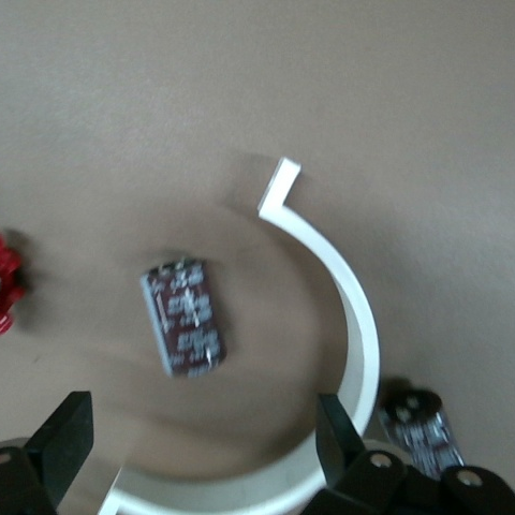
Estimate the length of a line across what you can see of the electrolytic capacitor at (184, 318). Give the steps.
Real size ≈ 2.6 cm
Endpoints: (154, 326), (213, 312)
Size in the image = √((213 − 154)² + (326 − 312)²) = 61 px
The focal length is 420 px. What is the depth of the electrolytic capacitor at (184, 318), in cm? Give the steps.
Distance from the camera = focal length × real size ÷ size in the image = 420 × 2.6 ÷ 61 = 17.9 cm
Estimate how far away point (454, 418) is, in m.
0.214
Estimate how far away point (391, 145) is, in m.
0.188
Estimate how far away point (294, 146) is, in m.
0.188
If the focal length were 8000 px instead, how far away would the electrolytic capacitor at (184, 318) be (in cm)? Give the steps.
Distance from the camera = focal length × real size ÷ size in the image = 8000 × 2.6 ÷ 61 = 341.0 cm
